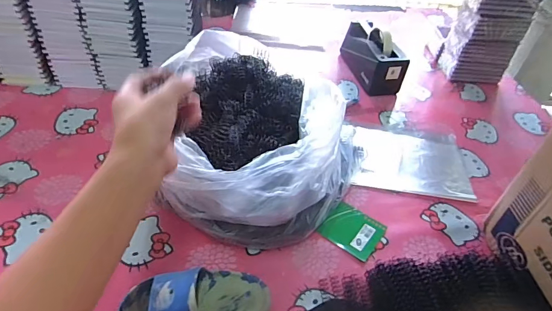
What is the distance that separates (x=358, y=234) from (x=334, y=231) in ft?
0.123

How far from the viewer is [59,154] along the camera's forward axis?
63.5 cm

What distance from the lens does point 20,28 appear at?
0.683 meters

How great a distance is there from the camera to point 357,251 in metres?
0.549

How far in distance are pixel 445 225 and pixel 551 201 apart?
0.551ft

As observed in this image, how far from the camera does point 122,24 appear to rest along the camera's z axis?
2.205 ft

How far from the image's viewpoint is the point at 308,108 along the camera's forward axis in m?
0.574

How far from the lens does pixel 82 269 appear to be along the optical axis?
0.265 meters

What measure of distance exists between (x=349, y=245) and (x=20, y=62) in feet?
2.341

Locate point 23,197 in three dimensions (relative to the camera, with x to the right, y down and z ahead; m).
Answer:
(-0.389, 0.065, 0.571)

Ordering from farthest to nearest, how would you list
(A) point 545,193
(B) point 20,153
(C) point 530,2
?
(C) point 530,2 → (B) point 20,153 → (A) point 545,193

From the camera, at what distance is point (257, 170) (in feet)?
1.449

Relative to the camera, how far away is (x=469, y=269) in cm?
46.8

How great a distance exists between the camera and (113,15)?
26.10 inches

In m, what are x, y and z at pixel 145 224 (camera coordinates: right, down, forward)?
(-0.191, 0.101, 0.544)

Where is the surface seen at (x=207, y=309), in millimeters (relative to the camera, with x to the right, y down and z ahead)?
(-84, 189, 454)

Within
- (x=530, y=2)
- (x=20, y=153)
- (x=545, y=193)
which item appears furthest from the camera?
(x=530, y=2)

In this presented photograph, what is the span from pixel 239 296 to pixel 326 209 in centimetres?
18.2

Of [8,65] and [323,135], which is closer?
[323,135]

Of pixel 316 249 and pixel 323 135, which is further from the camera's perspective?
pixel 316 249

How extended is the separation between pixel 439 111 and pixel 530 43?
132.1 centimetres

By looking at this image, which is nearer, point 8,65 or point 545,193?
point 545,193

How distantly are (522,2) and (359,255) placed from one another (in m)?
0.667
